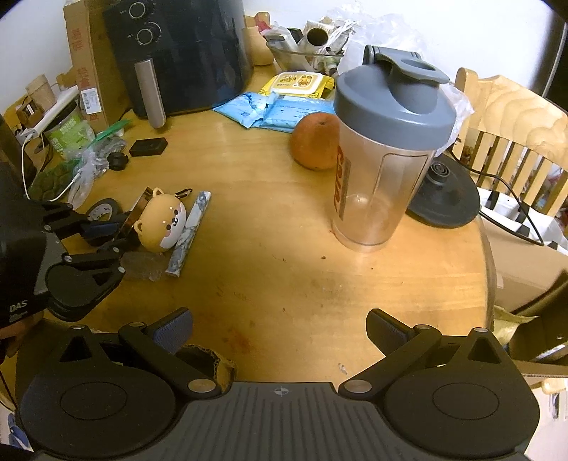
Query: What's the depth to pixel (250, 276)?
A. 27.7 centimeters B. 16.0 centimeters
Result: A
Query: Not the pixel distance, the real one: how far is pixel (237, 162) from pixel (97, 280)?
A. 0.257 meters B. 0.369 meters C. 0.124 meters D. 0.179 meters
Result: A
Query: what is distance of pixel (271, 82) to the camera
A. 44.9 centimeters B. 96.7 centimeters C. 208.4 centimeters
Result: A
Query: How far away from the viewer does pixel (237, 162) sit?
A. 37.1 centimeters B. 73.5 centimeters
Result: A
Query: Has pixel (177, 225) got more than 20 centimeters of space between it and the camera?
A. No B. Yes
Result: B
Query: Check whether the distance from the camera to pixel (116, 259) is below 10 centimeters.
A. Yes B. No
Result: B
